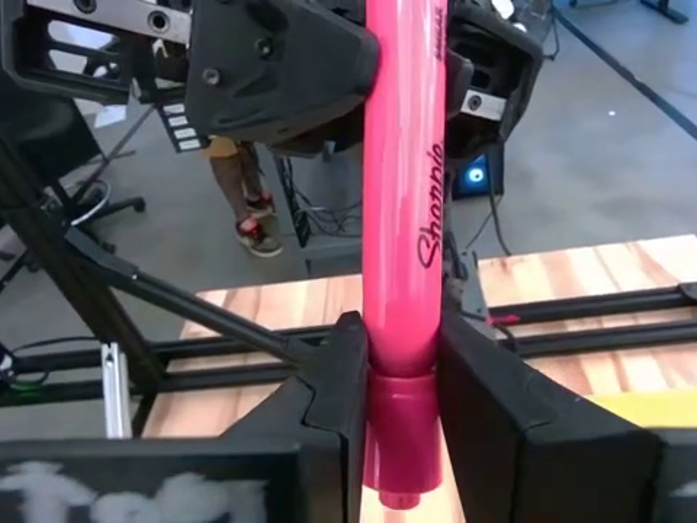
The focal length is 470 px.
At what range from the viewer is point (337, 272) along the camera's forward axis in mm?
1889

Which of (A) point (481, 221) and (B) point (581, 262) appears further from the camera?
(A) point (481, 221)

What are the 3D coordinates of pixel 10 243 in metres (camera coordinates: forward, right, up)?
(2.729, -1.926, 0.104)

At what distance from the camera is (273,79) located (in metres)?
0.12

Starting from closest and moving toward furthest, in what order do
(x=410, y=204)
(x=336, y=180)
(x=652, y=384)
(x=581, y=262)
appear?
(x=410, y=204) → (x=652, y=384) → (x=581, y=262) → (x=336, y=180)

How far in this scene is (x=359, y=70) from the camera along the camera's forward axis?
9.5 cm

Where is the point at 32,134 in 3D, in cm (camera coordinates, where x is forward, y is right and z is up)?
(223.1, -147.8, 59.6)

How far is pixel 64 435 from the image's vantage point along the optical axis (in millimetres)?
1638

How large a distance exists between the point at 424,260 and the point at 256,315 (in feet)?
2.09

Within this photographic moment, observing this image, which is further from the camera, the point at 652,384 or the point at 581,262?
the point at 581,262

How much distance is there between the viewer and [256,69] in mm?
137

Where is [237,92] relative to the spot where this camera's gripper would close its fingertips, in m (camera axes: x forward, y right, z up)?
(0.031, -0.047, 0.067)

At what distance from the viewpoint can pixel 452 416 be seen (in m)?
0.09

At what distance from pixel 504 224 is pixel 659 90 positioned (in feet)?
5.40

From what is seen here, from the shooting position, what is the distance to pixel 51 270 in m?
0.49

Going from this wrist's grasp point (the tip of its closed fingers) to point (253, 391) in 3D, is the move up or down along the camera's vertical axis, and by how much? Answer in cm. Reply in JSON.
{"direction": "down", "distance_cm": 14.7}

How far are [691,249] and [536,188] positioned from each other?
170.5cm

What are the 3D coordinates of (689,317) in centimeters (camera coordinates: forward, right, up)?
(55.4, 41.2, -6.8)

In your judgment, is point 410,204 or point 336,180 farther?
point 336,180

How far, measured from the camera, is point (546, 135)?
261.6 centimetres

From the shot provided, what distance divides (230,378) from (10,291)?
234.7 centimetres

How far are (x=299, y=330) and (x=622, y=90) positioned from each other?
121.39 inches

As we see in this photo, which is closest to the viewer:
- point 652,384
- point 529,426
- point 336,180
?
point 529,426

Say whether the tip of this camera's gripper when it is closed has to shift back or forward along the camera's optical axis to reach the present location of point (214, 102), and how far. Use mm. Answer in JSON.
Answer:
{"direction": "forward", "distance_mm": 32}

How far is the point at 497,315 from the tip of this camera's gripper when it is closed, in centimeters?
52.5

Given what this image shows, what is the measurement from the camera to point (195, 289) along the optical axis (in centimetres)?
206.5

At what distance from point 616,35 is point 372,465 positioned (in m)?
4.48
